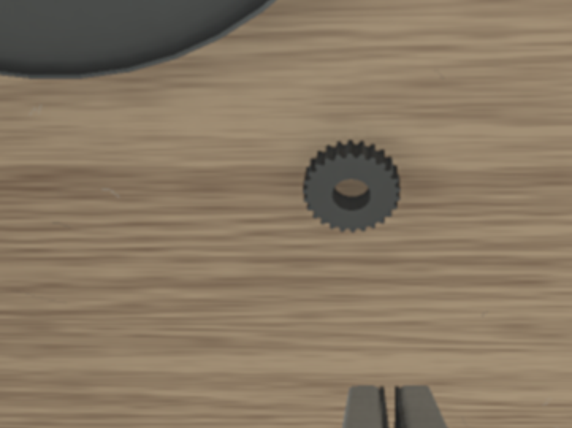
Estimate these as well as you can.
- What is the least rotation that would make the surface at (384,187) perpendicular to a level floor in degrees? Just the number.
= 90
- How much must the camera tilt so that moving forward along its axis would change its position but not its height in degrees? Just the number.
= 51
